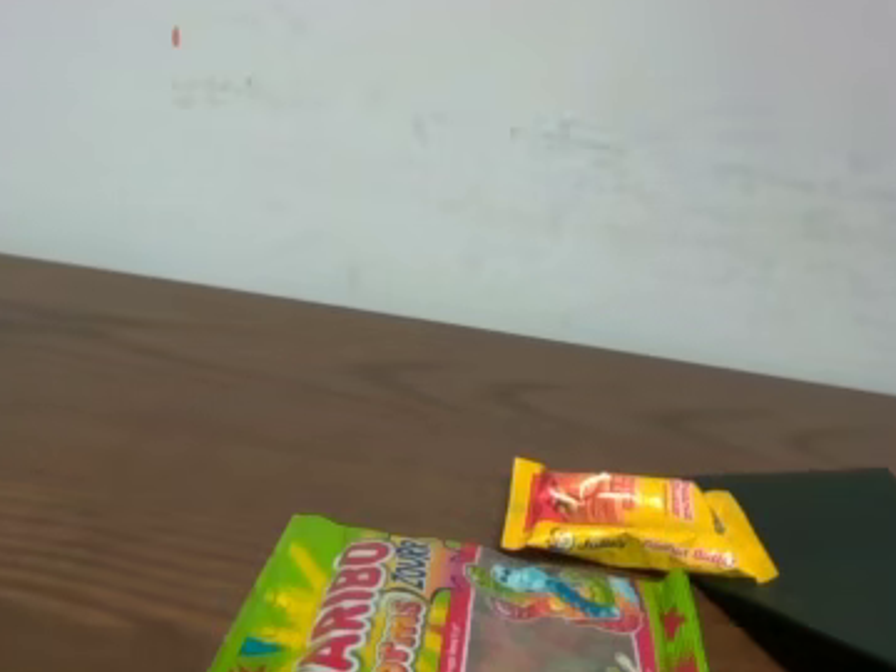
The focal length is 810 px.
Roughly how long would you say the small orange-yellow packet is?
119 mm
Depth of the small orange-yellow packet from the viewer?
376 mm
